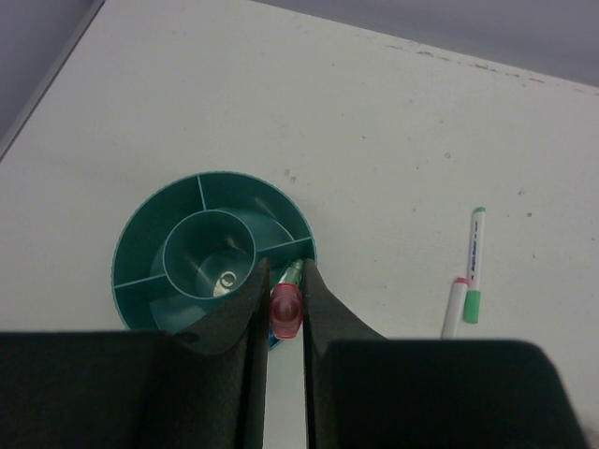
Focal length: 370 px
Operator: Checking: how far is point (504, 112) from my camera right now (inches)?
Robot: 17.4in
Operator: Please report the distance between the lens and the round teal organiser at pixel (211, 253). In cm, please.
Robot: 32.3cm
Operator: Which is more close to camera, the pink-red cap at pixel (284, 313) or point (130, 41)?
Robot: The pink-red cap at pixel (284, 313)
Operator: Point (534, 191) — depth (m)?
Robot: 0.405m
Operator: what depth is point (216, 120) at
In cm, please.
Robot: 41.8cm
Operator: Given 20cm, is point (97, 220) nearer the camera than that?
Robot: Nope
